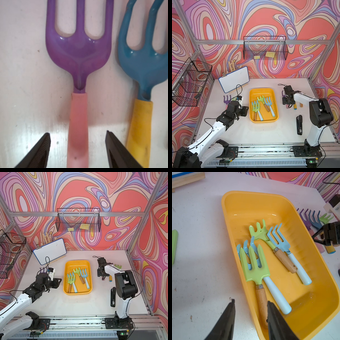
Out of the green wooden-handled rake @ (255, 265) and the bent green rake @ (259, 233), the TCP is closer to the green wooden-handled rake.
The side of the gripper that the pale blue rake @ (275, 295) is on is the right.
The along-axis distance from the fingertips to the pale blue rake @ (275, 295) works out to 106 millimeters.
